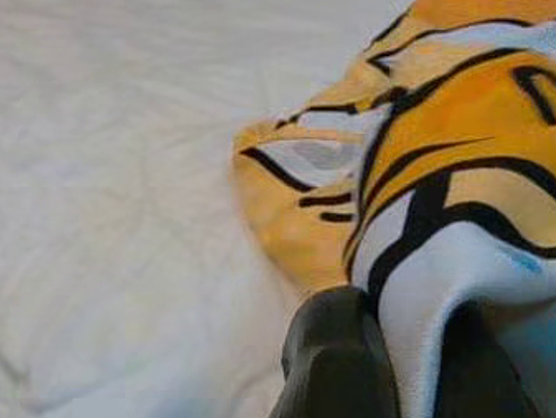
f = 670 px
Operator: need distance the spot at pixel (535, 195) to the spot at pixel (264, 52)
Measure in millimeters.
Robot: Somewhere around 470 millimeters.
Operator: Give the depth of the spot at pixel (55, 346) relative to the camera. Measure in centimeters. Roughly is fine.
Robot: I'd say 32 centimeters.
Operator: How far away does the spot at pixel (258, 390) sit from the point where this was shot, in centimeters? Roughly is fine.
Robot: Looks like 27 centimeters.
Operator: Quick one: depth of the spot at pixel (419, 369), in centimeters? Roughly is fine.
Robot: About 7 centimeters.
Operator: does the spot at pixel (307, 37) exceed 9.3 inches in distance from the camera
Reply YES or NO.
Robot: YES
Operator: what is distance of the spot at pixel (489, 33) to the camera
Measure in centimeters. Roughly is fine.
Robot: 44 centimeters or so.
